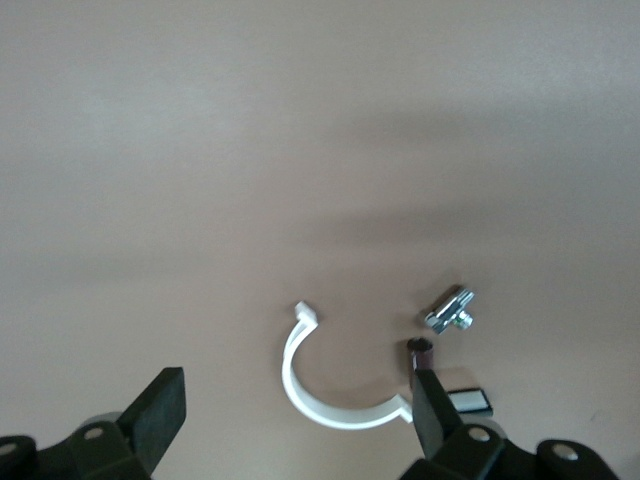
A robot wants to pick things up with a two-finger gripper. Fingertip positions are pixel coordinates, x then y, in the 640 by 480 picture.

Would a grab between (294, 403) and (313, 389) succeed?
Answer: Yes

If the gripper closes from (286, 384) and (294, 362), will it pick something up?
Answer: No

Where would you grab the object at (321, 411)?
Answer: [[286, 404], [317, 385]]

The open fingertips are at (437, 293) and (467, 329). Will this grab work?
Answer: Yes

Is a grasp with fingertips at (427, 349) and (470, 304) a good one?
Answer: No

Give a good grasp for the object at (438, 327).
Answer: [[431, 332], [474, 284]]

